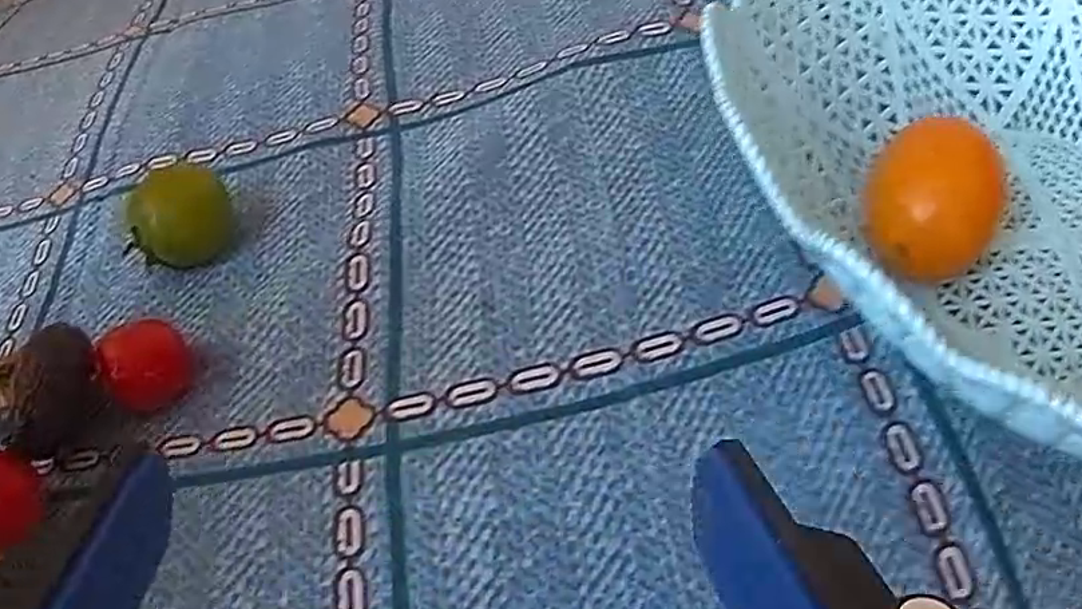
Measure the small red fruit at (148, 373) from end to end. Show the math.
Real span ≈ 2.5 cm
Opposite edges: (131, 322), (160, 408)
Span in the image = √((160 − 131)² + (408 − 322)²) = 91 px
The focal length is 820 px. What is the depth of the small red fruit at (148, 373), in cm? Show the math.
Depth = focal length × real span ÷ span in the image = 820 × 2.5 ÷ 91 = 22.5 cm
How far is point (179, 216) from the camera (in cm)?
24.5
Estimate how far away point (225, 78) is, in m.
0.337
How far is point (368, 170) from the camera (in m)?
0.277
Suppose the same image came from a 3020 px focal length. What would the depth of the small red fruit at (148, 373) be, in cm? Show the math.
Depth = focal length × real span ÷ span in the image = 3020 × 2.5 ÷ 91 = 83.0 cm
